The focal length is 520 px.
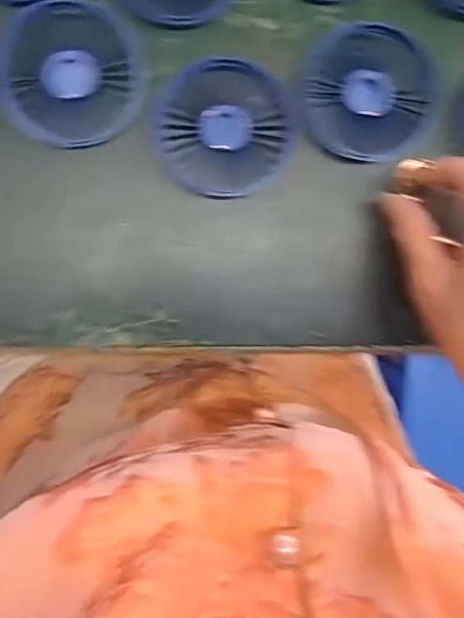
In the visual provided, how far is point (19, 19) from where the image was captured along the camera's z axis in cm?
29.7

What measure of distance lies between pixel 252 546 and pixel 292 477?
0.031 m

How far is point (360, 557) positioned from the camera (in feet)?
0.706

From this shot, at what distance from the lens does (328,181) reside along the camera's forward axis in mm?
340

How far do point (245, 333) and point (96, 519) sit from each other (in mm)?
165

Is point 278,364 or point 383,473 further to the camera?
point 278,364

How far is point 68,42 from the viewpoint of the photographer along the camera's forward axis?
0.993ft

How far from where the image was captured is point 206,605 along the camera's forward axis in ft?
0.668

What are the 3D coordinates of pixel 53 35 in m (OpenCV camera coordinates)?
(-0.112, -0.171, 0.300)

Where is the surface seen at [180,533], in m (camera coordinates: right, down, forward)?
(-0.021, 0.089, 0.220)

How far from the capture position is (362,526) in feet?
0.718

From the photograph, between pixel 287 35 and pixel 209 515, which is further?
pixel 287 35

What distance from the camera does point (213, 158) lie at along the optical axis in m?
0.324

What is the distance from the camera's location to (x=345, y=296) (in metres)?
0.347

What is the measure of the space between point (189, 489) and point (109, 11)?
0.923 feet

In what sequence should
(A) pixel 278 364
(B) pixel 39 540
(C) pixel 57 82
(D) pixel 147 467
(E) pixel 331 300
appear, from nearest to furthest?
(B) pixel 39 540
(D) pixel 147 467
(C) pixel 57 82
(E) pixel 331 300
(A) pixel 278 364

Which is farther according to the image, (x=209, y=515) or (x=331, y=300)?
(x=331, y=300)

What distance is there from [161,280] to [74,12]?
181 mm

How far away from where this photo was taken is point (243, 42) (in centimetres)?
32.5

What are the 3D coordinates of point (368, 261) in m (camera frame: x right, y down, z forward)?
(0.088, -0.032, 0.342)

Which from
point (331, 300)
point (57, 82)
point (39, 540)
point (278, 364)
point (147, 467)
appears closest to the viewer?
point (39, 540)

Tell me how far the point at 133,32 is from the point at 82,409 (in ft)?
0.887

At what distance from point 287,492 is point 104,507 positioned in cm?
7.6
